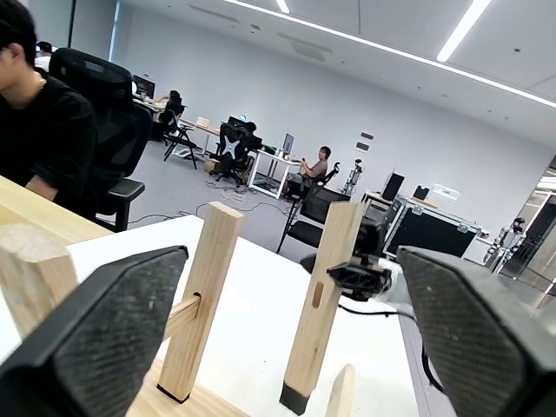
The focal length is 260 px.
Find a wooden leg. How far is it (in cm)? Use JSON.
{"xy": [344, 217], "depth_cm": 30.6}
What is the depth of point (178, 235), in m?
0.702
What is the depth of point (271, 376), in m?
0.400
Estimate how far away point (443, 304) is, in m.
0.069
